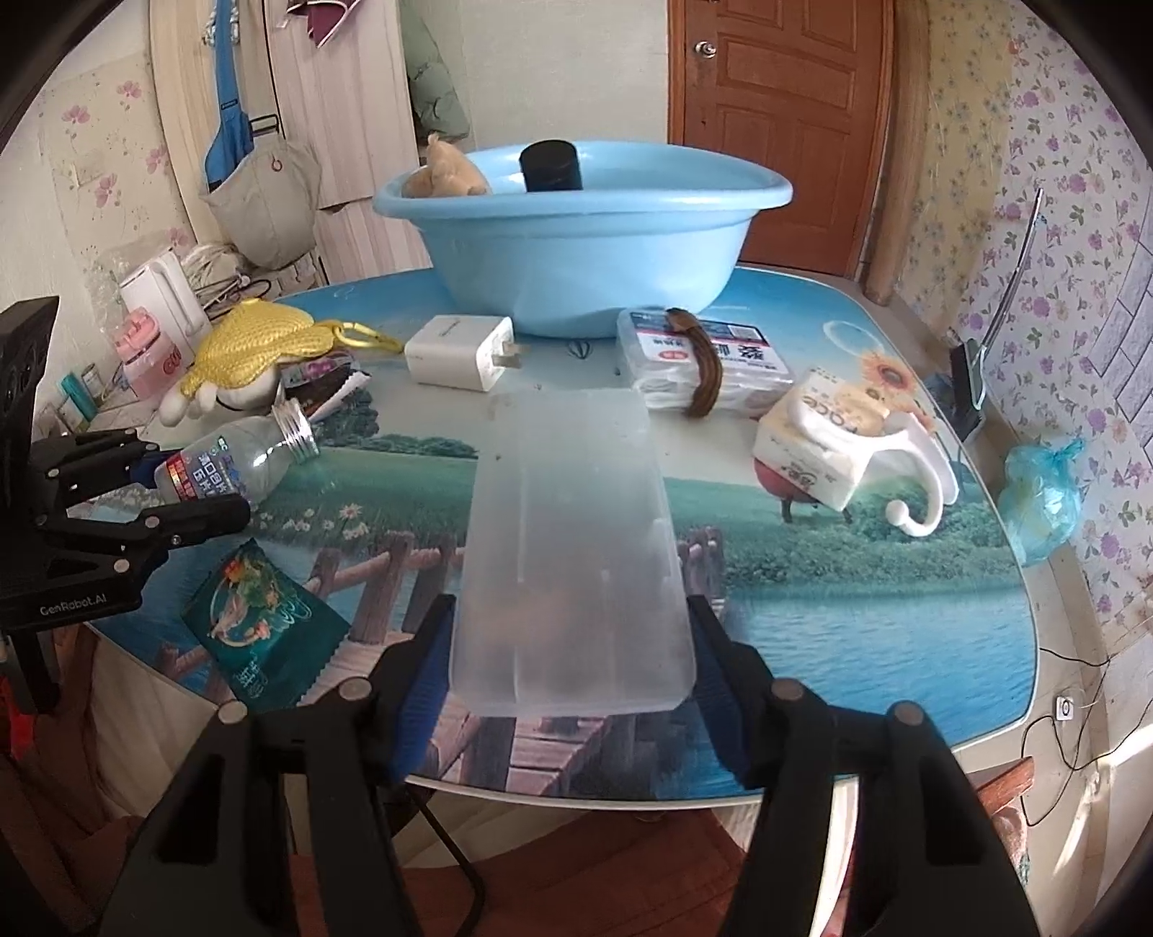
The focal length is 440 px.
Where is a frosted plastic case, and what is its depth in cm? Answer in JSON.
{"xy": [574, 616], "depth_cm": 10.1}
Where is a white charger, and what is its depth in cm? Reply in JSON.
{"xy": [466, 352], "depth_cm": 19.5}
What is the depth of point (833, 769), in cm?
5.1
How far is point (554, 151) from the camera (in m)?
0.135
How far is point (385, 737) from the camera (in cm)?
6.5
